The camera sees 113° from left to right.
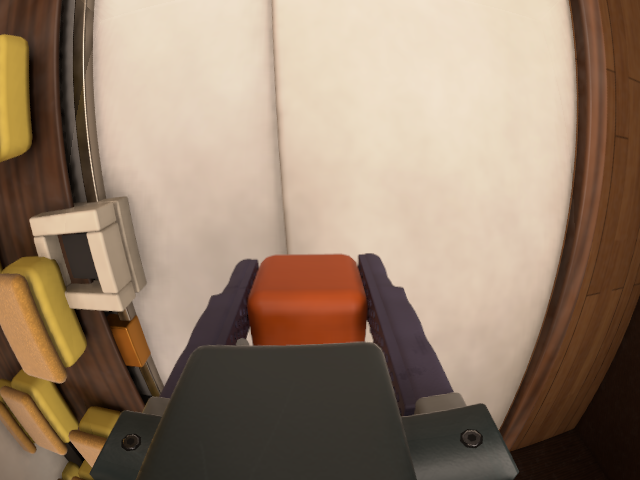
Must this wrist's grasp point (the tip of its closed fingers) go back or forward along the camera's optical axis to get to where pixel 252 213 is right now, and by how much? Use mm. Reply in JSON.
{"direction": "forward", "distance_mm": 128}

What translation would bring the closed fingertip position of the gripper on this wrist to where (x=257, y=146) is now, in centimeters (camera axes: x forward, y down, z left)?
(10.7, -9.9, 4.9)

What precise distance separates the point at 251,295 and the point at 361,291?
0.146 feet

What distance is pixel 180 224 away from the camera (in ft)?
0.980

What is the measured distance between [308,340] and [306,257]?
0.145ft

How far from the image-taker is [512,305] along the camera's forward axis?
0.320 metres

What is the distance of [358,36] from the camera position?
0.753ft

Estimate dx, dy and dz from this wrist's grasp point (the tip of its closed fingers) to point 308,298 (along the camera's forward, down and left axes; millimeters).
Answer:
(-44, 6, -1)

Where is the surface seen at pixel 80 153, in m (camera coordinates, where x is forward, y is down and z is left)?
(0.255, -0.087, 0.240)

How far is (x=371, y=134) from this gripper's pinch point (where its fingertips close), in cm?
14.7

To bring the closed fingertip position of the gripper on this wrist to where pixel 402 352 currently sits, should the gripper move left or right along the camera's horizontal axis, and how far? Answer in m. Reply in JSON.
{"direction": "right", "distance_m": 0.030}

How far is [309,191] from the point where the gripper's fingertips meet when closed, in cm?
12.2

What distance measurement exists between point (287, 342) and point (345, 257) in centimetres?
5.2

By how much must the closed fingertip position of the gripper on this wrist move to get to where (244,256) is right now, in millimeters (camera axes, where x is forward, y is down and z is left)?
(143, 0, 68)

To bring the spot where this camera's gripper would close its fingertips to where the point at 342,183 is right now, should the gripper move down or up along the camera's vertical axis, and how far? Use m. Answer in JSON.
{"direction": "up", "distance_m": 0.064}

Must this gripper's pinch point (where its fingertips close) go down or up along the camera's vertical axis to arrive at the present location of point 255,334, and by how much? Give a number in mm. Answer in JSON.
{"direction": "down", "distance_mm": 23}

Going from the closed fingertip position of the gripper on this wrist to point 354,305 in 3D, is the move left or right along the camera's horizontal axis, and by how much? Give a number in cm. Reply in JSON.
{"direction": "right", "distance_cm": 1.9}

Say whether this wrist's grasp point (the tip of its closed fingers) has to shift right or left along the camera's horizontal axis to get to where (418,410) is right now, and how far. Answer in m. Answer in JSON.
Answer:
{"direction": "right", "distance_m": 0.030}

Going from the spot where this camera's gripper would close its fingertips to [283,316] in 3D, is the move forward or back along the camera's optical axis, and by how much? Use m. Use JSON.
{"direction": "back", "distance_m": 0.045}

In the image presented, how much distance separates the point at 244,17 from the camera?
0.767 ft
